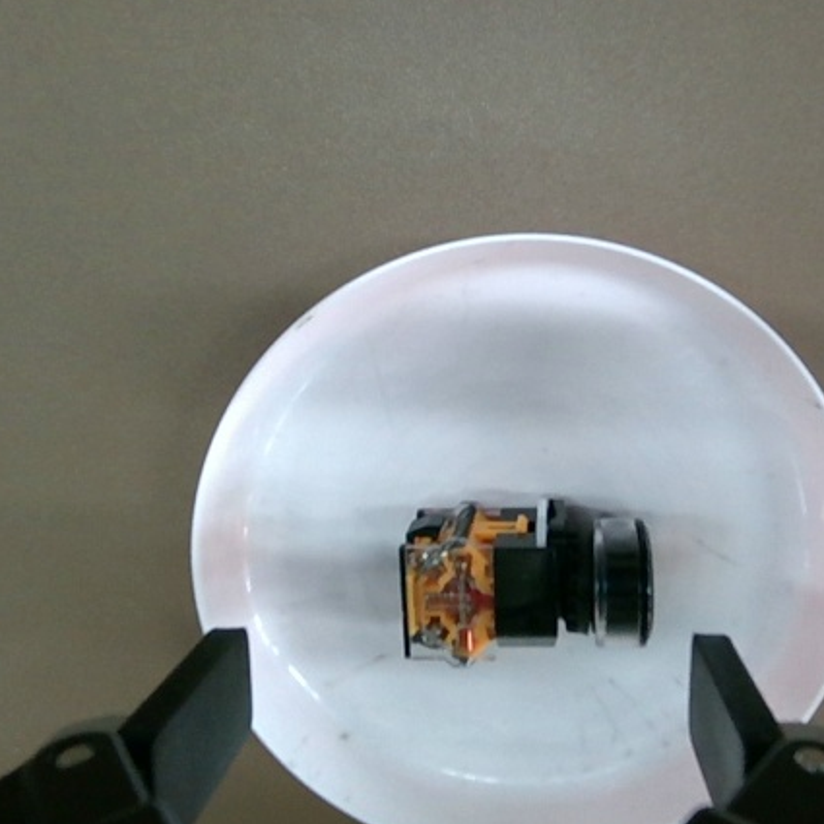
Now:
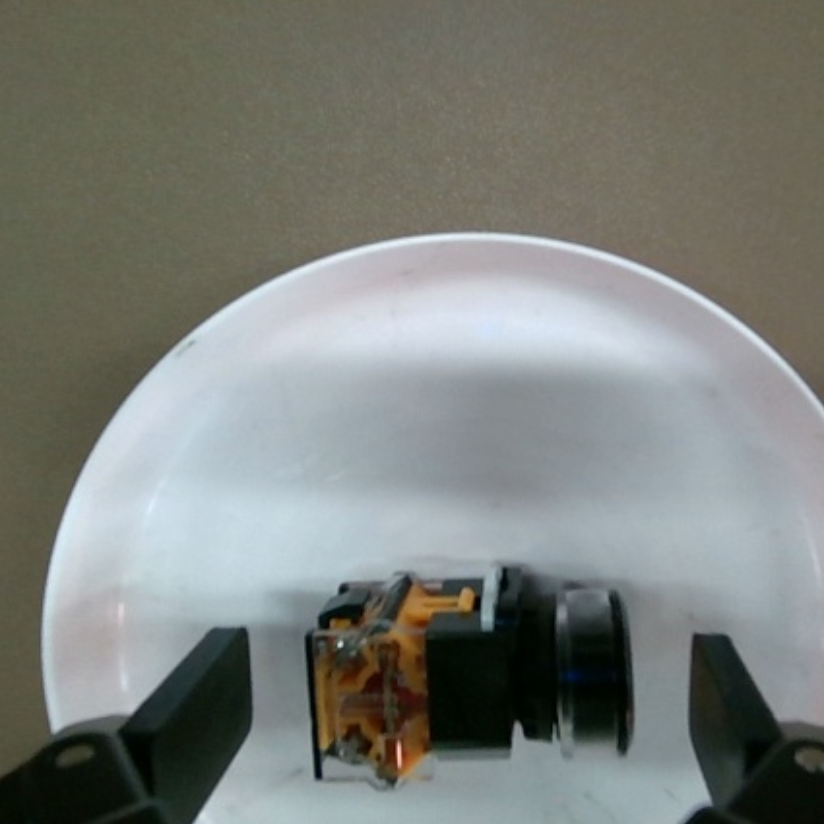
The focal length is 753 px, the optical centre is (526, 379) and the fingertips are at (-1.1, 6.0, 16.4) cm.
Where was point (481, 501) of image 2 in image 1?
[533, 445]
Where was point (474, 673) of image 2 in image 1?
[530, 580]
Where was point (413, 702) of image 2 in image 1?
[482, 601]
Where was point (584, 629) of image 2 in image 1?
[616, 548]
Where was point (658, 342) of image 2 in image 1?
[681, 321]
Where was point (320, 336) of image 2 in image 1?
[405, 310]
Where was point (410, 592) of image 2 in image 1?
[475, 517]
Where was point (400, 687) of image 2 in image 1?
[472, 589]
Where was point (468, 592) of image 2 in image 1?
[522, 518]
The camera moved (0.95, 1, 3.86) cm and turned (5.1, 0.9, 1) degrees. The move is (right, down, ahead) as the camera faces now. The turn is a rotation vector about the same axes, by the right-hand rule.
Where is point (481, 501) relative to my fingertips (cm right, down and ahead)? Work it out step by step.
Same point in image 1: (533, 445)
Lens distortion: small
Corrected for the turn = (533, 445) rotated by (-5.1, -0.9, -1) degrees = (523, 513)
Disparity in x = 523 - 481 = 42 px
Pixels from centre = 523 - 526 = -3 px
Depth = (focal length × move right - pixels from centre × move ahead) / disparity = (753 × 0.95 - (-3) × 3.86) / 42 = (715.35 - (-11.58)) / 42 = 726.93 / 42 = 17.3 cm
Right of the camera = (x - centre x) × depth / focal length = (481 - 526) × 17.3 / 753 = -1.0 cm
Down from the camera = (y - centre y) × depth / focal length = (501 - 379) × 17.3 / 753 = 2.8 cm
Offset = (right, down, depth) - fingertips = (-1.0, 2.8, 17.3) - (-1.1, 6.0, 16.4) = (0.1, -3.2, 0.9) cm
Between the fingers? no
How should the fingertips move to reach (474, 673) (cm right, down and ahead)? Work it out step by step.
Same point in image 1: (530, 580)
Lens distortion: small
Corrected for the turn = (530, 580) rotated by (-5.1, -0.9, -1) degrees = (522, 654)
Disparity in x = 522 - 474 = 48 px
Pixels from centre = 522 - 526 = -4 px
Depth = (focal length × move right - pixels from centre × move ahead) / disparity = (753 × 0.95 - (-4) × 3.86) / 48 = (715.35 - (-15.44)) / 48 = 730.79 / 48 = 15.2 cm
Right of the camera = (x - centre x) × depth / focal length = (474 - 526) × 15.2 / 753 = -1.0 cm
Down from the camera = (y - centre y) × depth / focal length = (673 - 379) × 15.2 / 753 = 5.9 cm
Offset = (right, down, depth) - fingertips = (-1.0, 5.9, 15.2) - (-1.1, 6.0, 16.4) = (0.1, -0.1, -1.2) cm
Between the fingers? yes
